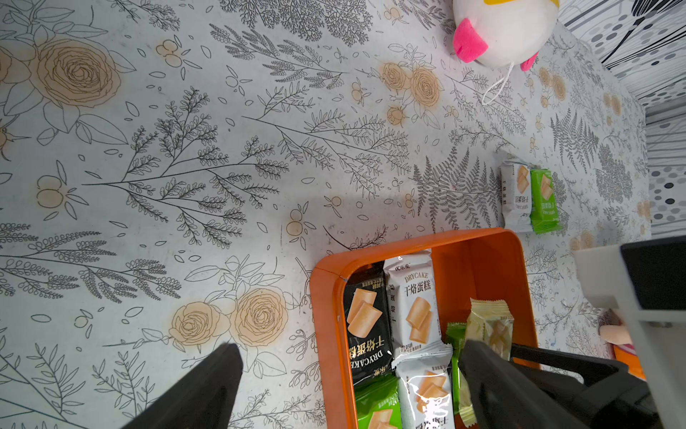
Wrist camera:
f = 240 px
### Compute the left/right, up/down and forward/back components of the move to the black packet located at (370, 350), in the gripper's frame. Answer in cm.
Right 1.6 cm / down 7.2 cm / forward 5.3 cm.

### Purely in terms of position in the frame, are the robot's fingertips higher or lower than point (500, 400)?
Higher.

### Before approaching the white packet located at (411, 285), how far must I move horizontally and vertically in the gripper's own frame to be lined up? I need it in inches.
Right 2.0 in / down 1.8 in.

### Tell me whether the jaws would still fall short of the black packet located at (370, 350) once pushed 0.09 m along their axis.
No.

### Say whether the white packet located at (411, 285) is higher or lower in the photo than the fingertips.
Higher.

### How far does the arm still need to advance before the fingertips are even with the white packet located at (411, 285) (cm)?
8.7 cm.

